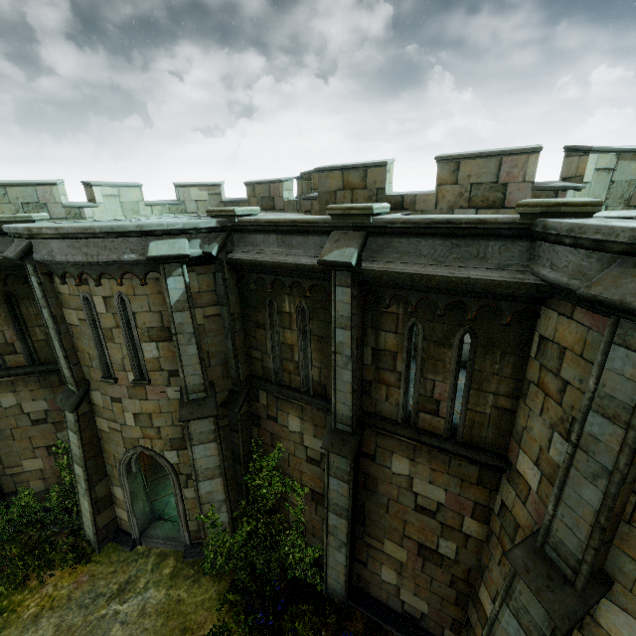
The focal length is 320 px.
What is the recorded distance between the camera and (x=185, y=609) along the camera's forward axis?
9.02 metres

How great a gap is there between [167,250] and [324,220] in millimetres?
3676

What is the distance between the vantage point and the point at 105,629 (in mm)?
8664

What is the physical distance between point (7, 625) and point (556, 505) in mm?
13933

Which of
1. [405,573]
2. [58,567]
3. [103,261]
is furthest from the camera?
[58,567]

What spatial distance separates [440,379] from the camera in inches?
254

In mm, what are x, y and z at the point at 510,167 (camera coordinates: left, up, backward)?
(-4606, 3606, -7617)

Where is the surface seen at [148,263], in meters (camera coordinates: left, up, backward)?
(4.10, 1.31, -7.70)

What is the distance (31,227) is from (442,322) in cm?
943

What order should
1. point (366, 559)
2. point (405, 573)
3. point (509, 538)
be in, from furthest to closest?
point (366, 559) → point (405, 573) → point (509, 538)

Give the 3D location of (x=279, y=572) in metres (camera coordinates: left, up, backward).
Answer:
(1.15, -7.63, -9.52)

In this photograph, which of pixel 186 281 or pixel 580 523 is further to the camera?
pixel 186 281

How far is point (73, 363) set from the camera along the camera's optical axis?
916cm

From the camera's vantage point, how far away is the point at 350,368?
700 cm

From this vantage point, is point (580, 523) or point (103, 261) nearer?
point (580, 523)

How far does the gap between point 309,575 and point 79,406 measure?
333 inches

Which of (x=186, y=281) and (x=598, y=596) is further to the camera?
(x=186, y=281)

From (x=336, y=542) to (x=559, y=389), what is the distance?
6.92m

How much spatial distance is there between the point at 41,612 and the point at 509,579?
1231 cm

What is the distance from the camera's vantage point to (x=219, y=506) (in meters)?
9.56

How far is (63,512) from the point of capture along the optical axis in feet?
38.2

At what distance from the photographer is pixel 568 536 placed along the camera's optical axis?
4.39m

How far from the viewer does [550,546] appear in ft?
15.5
